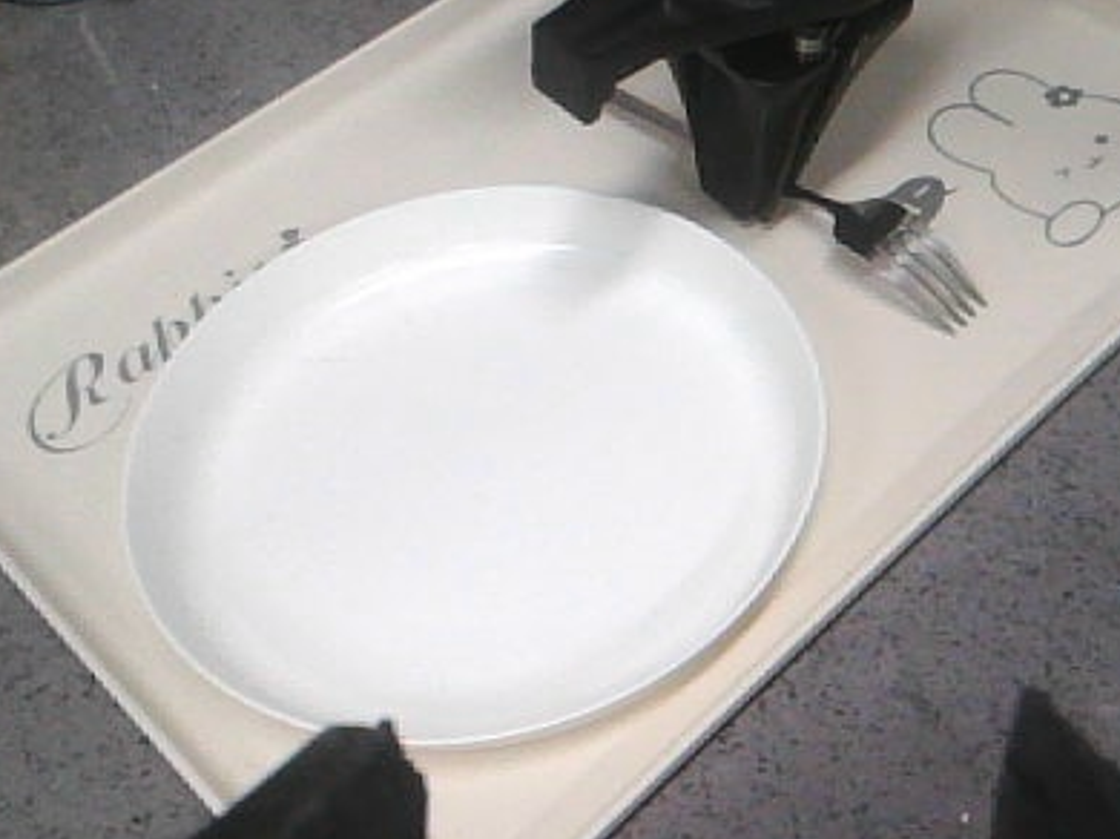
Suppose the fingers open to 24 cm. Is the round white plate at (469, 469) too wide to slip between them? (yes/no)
no

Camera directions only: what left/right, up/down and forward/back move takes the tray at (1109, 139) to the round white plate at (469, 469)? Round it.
19 cm to the left, 11 cm down and 6 cm back

